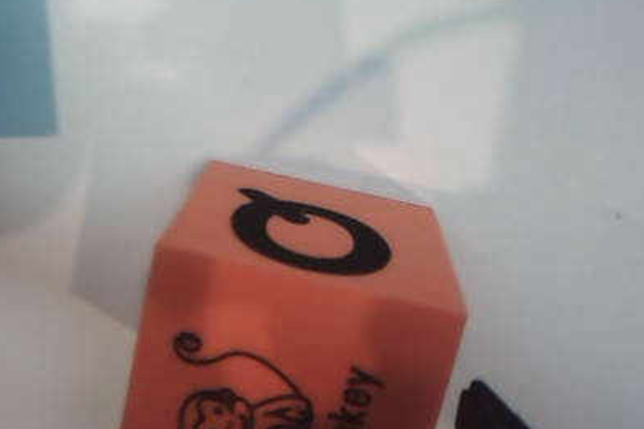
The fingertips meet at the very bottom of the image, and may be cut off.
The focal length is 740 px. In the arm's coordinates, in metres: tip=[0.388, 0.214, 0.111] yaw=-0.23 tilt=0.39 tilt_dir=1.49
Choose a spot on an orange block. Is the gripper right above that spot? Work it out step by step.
Orange block: pixel (289, 359)
Where the gripper would land: (220, 326)
Error right in the image: about 0.012 m
Error up in the image: about -0.006 m
Image right, in the arm's axes = (cos(yaw), sin(yaw)) = (cos(-0.23), sin(-0.23)) = (0.974, -0.228)
Image up, in the arm's axes = (-sin(yaw), cos(yaw)) = (0.228, 0.974)
Move = error right * image right + error up * image up = 0.012 * (0.974, -0.228) + (-0.006) * (0.228, 0.974) = (0.010, -0.009) m
New position = tip + move = (0.388, 0.214) + (0.010, -0.009) = (0.398, 0.205) m
Distance to move = sqrt(0.010^2 + (-0.009)^2) = 0.013 m
Lined up (within 0.02 m)? 0.013 < 0.02, so yes
